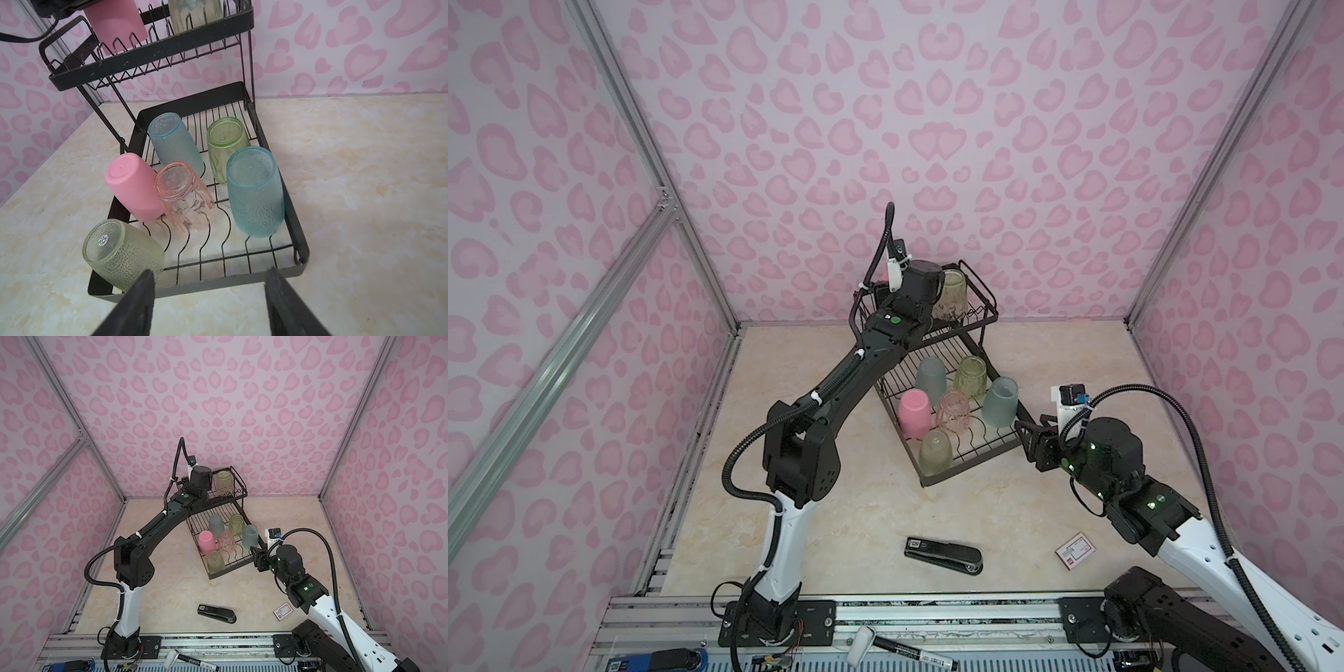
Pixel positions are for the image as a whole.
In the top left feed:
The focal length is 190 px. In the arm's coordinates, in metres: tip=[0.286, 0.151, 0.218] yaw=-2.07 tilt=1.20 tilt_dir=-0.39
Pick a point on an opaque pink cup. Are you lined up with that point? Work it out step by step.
Opaque pink cup: pixel (116, 28)
Going straight down, the gripper lands at: (250, 324)
Gap right in the picture ≈ -0.119 m
Gap up in the picture ≈ 0.291 m
Picture right, in the arm's axes = (cos(yaw), sin(yaw)) = (cos(-2.07), sin(-2.07)) = (-0.479, -0.878)
Picture up, in the arm's axes = (-sin(yaw), cos(yaw)) = (0.878, -0.479)
Move = gap right × picture right + gap up × picture up = -0.119 × (-0.479, -0.878) + 0.291 × (0.878, -0.479) = (0.312, -0.035) m
Target = tip + move = (0.286, 0.151) + (0.312, -0.035) = (0.598, 0.116) m
Length of the move = √(0.312² + (-0.035)²) = 0.314 m
Lined up (within 0.02 m)? 0.314 ≥ 0.02, so no
